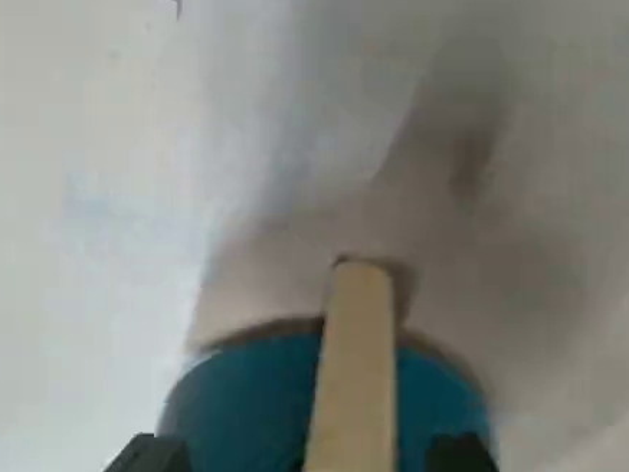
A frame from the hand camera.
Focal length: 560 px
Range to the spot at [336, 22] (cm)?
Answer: About 21.8 cm from the camera.
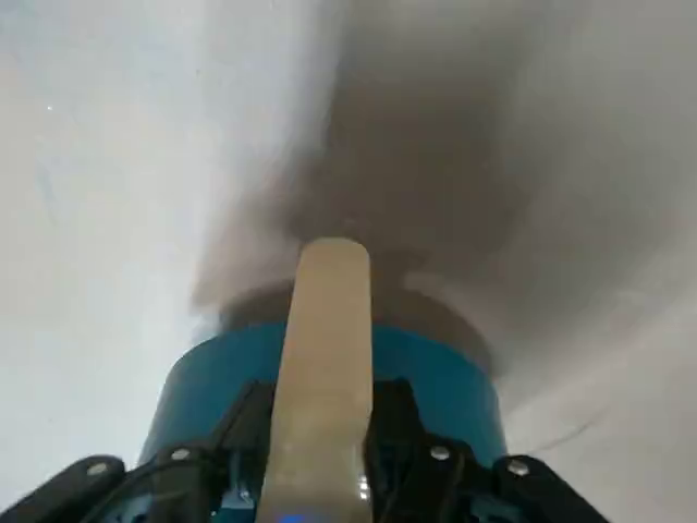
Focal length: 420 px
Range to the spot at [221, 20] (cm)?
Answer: About 15.8 cm from the camera.
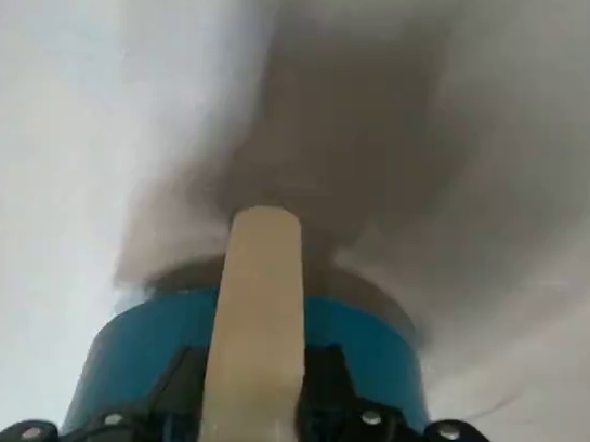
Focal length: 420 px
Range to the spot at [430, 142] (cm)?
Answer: About 18.9 cm from the camera.
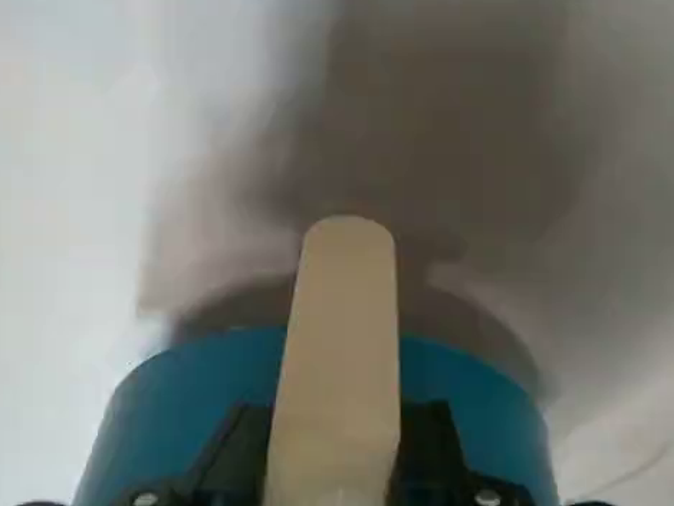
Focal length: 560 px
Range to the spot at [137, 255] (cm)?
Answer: About 24.4 cm from the camera.
